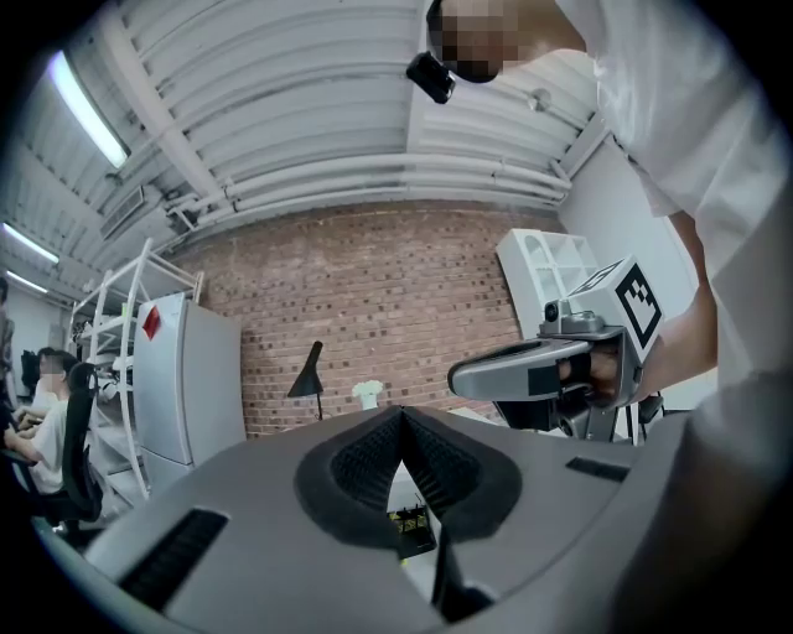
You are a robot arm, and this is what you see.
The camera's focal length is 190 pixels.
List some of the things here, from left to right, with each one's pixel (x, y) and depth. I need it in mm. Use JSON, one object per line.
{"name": "black desk lamp", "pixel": [307, 383], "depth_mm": 662}
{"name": "white cube shelf", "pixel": [540, 268], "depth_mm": 1129}

